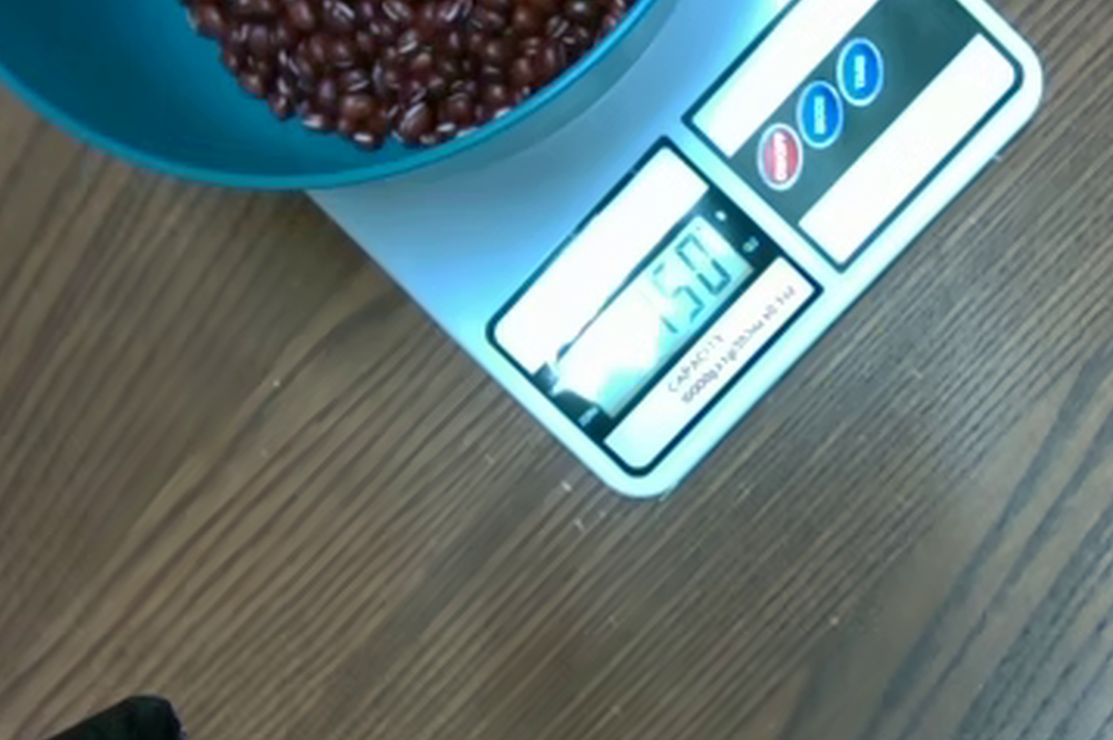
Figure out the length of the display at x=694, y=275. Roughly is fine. Estimated 5 cm.
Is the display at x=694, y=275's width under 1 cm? No.
